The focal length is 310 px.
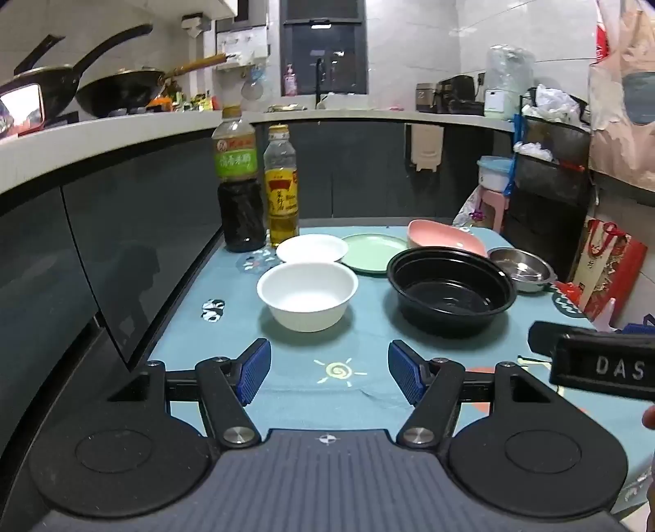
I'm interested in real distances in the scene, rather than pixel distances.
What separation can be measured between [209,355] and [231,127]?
348mm

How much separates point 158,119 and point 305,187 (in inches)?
53.64

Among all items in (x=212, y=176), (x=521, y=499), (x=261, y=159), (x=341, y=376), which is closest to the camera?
(x=521, y=499)

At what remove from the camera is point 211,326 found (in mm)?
351

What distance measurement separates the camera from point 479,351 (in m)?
0.302

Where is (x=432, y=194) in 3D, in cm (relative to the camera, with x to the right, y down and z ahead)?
(65.6, -49.5, 178.8)

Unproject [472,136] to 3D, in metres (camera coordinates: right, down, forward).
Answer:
(0.884, -0.844, 1.590)

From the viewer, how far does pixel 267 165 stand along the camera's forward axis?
1.542 feet

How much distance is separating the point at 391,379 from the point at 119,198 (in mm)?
457

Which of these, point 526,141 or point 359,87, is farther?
point 359,87

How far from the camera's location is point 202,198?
75.3 cm

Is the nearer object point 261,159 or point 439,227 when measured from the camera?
point 439,227

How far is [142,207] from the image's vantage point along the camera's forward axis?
18.19 inches

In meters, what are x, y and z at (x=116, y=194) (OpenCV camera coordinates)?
(-0.323, -0.123, 0.379)

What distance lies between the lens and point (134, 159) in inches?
16.43

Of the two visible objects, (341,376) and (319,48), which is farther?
(319,48)

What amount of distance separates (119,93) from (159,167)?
1.396 ft

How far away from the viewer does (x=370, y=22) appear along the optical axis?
5.583 ft

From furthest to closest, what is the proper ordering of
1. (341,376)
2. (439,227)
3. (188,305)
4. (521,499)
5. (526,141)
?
(526,141), (439,227), (188,305), (341,376), (521,499)

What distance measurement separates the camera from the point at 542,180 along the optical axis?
870 millimetres

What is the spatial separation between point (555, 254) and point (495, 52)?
38.51 inches

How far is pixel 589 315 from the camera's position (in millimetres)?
800

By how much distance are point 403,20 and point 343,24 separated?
46.2cm
